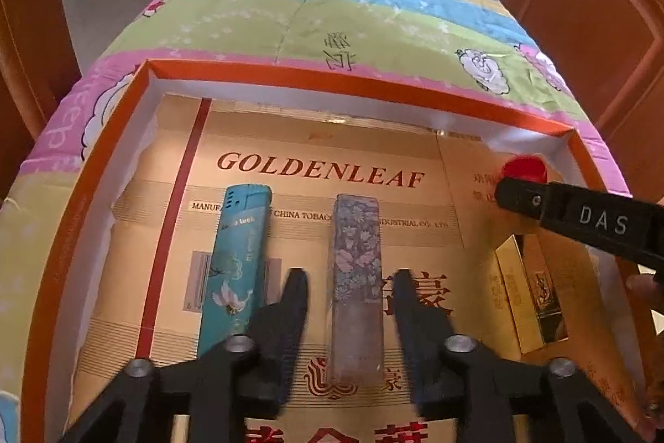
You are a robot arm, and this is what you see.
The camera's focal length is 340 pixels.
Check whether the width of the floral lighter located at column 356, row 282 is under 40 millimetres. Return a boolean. true
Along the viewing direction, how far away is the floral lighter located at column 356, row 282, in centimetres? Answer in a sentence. Measured from the camera, the floral lighter located at column 356, row 282 is 12.7 centimetres away.
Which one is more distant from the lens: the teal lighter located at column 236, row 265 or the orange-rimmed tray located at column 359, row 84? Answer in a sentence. Depth comparison of the teal lighter located at column 236, row 265 and the orange-rimmed tray located at column 359, row 84: the farther is the orange-rimmed tray.
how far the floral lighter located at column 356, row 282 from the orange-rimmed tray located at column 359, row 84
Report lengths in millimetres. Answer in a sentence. Taking depth into account, the floral lighter located at column 356, row 282 and the orange-rimmed tray located at column 359, row 84 are 115 millimetres apart.
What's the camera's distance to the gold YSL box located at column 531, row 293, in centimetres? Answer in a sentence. The camera is separated from the gold YSL box located at column 531, row 293 by 14.1 centimetres.
